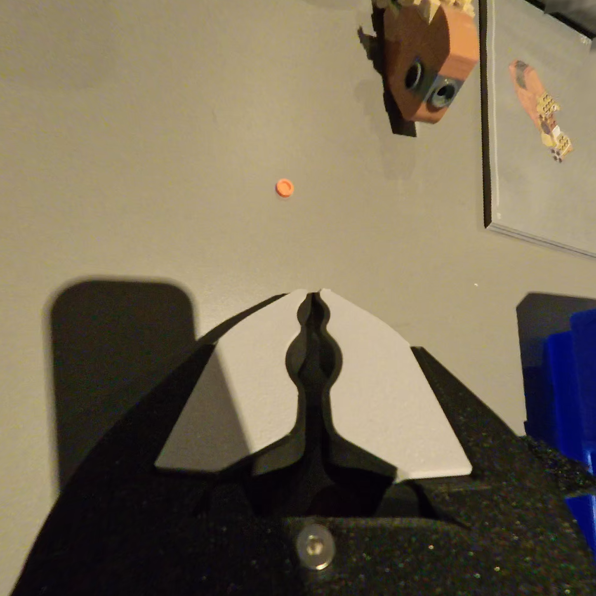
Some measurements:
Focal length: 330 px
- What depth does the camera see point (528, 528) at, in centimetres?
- 5.2 centimetres
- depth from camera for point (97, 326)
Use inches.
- 5.0 inches
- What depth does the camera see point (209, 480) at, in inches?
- 2.4 inches
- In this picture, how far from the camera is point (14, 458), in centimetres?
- 11.1 centimetres
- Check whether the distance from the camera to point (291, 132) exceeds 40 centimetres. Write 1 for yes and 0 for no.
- 0
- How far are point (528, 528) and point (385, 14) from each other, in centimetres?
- 24.4 centimetres
